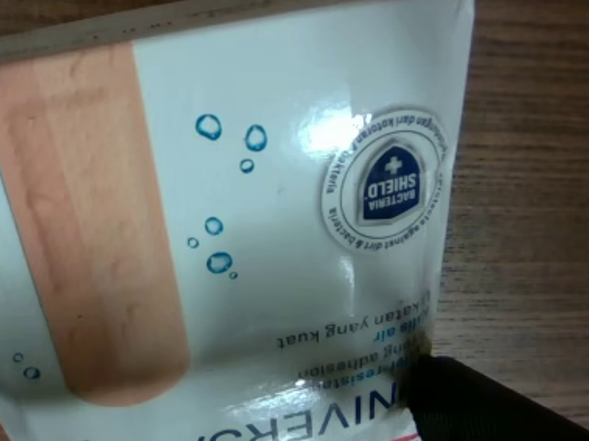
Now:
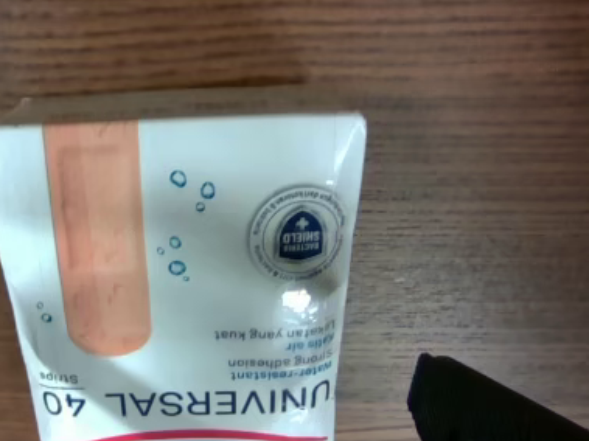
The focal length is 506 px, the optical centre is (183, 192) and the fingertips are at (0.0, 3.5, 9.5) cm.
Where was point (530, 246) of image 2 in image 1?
[560, 193]
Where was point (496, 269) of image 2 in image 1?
[518, 221]
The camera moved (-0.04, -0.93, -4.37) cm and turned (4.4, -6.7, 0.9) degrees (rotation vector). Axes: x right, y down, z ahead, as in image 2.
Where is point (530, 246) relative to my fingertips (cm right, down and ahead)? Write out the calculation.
Match in image 1: (560, 193)
Lens distortion: small
Corrected for the turn = (560, 193) rotated by (-4.4, 6.7, -0.9) degrees = (663, 227)
Shift in x = 663 - 530 = 133 px
Pixels from centre = 663 - 183 = 480 px
Depth = (focal length · move right - pixels from centre · move ahead) / shift = (506 · (-0.04) - 480 · (-4.37)) / 133 = (-20.24 - (-2097.6)) / 133 = 2077.36 / 133 = 15.6 cm
Right of the camera = (x - centre x) · depth / focal length = (530 - 183) · 15.6 / 506 = 10.7 cm
Down from the camera = (y - centre y) · depth / focal length = (246 - 192) · 15.6 / 506 = 1.7 cm
From the fingertips = (right, down, depth) - fingertips = (10.7, 1.7, 15.6) - (0.0, 3.5, 9.5) = (10.7, -1.8, 6.1) cm
If I closed now, would that point be between the fingertips? no
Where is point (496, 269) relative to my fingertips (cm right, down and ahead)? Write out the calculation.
Match in image 1: (518, 221)
Lens distortion: small
Corrected for the turn = (518, 221) rotated by (-4.4, 6.7, -0.9) degrees = (615, 258)
Shift in x = 615 - 496 = 119 px
Pixels from centre = 615 - 183 = 432 px
Depth = (focal length · move right - pixels from centre · move ahead) / shift = (506 · (-0.04) - 432 · (-4.37)) / 119 = (-20.24 - (-1887.84)) / 119 = 1867.6 / 119 = 15.7 cm
Right of the camera = (x - centre x) · depth / focal length = (496 - 183) · 15.7 / 506 = 9.7 cm
Down from the camera = (y - centre y) · depth / focal length = (269 - 192) · 15.7 / 506 = 2.4 cm
From the fingertips = (right, down, depth) - fingertips = (9.7, 2.4, 15.7) - (0.0, 3.5, 9.5) = (9.7, -1.1, 6.2) cm
If I closed now, would that point be between the fingertips? no
